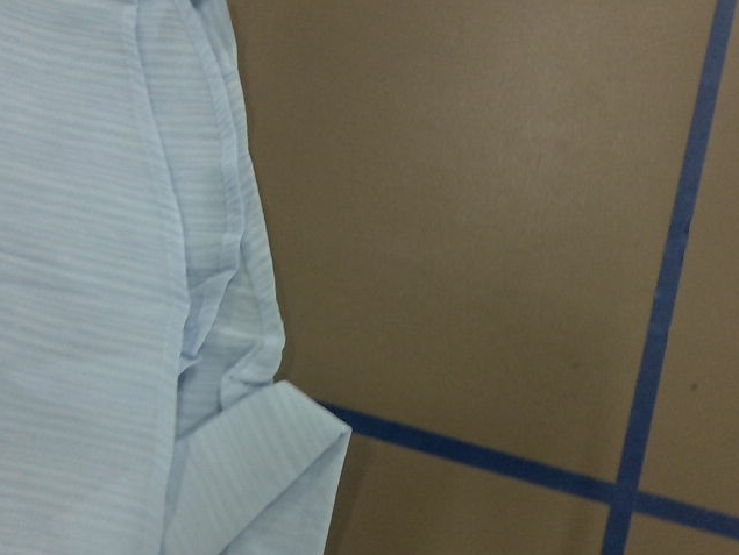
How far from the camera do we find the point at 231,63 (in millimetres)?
267

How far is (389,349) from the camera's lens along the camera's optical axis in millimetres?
246

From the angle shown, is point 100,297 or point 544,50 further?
point 544,50

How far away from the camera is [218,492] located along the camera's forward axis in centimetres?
23.4

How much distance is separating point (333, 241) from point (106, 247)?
0.106m

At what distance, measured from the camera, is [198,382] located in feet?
0.787

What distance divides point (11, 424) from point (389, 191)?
7.92 inches

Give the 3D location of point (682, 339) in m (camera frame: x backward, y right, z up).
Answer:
(-0.247, 0.144, -0.028)

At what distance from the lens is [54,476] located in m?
0.237

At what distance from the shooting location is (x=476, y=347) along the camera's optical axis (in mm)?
247

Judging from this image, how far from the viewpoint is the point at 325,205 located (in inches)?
10.03

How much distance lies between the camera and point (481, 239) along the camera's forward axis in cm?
25.4

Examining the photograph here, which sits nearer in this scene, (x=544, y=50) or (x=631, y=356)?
(x=631, y=356)

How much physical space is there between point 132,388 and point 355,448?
0.338 ft

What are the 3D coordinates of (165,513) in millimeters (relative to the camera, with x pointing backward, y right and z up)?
(-235, -89, -103)

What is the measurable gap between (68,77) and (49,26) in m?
0.031

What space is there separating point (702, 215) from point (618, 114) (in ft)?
0.207

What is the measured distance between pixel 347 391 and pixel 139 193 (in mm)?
135

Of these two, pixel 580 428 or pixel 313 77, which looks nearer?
pixel 580 428

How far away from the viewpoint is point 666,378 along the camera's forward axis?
0.244 metres

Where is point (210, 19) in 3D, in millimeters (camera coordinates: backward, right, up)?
(-271, -80, 131)
